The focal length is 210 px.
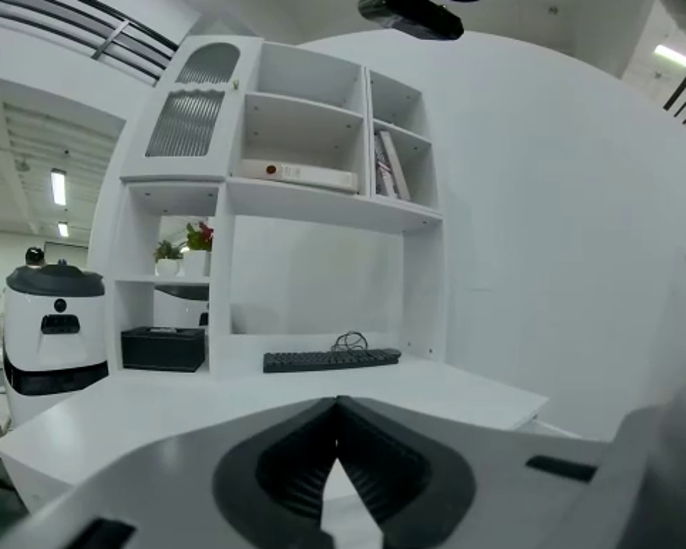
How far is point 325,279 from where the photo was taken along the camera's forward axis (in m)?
1.149

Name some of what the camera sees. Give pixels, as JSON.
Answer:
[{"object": "desk", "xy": [134, 408]}]

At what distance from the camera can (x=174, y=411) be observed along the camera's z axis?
0.934 feet

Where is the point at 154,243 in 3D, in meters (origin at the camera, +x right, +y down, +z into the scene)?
(-0.608, -0.114, 0.559)

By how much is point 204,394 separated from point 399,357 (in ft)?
2.030

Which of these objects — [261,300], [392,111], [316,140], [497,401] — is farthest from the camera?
[261,300]

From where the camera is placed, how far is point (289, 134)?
0.715 meters

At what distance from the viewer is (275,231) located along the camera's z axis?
4.348 ft

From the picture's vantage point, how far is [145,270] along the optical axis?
0.507m

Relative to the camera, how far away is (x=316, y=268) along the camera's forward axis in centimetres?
118.0

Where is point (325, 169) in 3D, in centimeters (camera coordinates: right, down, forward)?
(-4.7, -29.0, 56.8)

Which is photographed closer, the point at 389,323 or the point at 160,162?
the point at 160,162

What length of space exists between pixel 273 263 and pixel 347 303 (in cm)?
55.3

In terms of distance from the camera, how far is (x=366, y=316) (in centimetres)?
102.9

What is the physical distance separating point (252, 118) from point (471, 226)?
962mm

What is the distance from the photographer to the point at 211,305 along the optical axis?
0.446 m

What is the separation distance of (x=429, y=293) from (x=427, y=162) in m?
0.503

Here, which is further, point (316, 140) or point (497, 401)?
point (316, 140)
